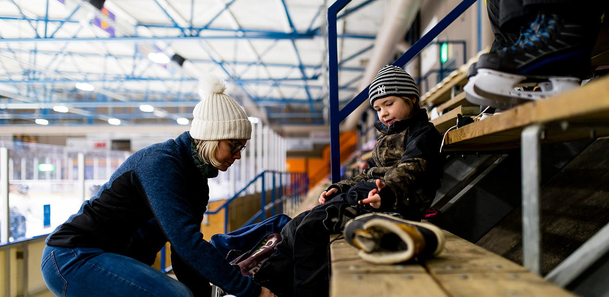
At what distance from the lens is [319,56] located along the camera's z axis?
33.0ft

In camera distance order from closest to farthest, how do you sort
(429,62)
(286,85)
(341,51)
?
(429,62)
(341,51)
(286,85)

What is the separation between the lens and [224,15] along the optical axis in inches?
297

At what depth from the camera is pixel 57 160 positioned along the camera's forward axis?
3521 millimetres

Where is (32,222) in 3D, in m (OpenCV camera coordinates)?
(-2.28, 0.62, 3.04)

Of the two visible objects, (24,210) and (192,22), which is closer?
(24,210)

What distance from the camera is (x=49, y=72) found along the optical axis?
10.7m

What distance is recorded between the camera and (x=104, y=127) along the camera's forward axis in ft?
55.0

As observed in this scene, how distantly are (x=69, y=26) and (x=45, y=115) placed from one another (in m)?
9.84

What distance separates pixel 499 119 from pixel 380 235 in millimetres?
366

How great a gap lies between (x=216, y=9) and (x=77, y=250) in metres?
6.81

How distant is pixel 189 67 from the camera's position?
1191cm

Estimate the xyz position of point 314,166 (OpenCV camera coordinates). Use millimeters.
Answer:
(574, 1055, 20859)

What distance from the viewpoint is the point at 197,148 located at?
57.7 inches

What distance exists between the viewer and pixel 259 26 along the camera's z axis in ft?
26.6

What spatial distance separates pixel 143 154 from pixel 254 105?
10804 mm

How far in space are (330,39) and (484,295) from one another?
1558 millimetres

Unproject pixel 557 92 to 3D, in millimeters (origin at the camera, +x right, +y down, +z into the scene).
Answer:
(618, -137, 886)

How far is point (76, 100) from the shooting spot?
1652cm

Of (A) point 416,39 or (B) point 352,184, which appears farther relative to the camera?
(A) point 416,39

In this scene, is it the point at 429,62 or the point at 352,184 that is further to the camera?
the point at 429,62

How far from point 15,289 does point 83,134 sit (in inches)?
699

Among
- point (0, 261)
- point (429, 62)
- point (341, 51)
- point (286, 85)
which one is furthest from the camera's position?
point (286, 85)
